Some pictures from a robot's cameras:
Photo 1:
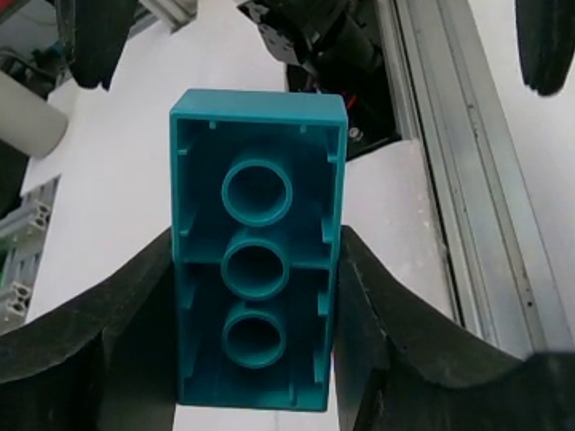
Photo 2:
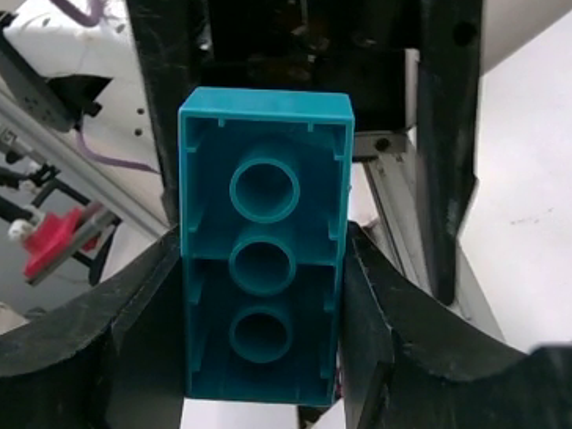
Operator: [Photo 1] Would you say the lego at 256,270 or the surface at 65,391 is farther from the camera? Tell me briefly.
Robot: That would be the lego at 256,270.
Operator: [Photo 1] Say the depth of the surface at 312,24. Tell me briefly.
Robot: Roughly 0.486 meters.
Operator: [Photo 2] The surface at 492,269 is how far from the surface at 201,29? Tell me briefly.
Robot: ~0.441 meters
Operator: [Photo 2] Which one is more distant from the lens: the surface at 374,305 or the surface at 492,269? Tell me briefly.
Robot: The surface at 492,269, I'd say.
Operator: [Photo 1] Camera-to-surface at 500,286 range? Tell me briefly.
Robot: Estimated at 0.421 meters.
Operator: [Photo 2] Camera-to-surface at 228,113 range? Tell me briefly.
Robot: It's about 0.108 meters away.
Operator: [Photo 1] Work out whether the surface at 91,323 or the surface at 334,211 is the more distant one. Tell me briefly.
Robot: The surface at 334,211 is the farther one.
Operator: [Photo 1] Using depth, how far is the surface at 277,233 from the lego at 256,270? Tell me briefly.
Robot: About 0.009 meters, straight-line.
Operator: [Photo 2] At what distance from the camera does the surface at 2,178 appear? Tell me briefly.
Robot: Its depth is about 1.437 meters.
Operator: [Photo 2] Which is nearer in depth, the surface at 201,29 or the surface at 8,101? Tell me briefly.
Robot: The surface at 201,29 is the nearer one.
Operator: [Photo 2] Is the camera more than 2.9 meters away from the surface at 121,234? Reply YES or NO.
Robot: NO.
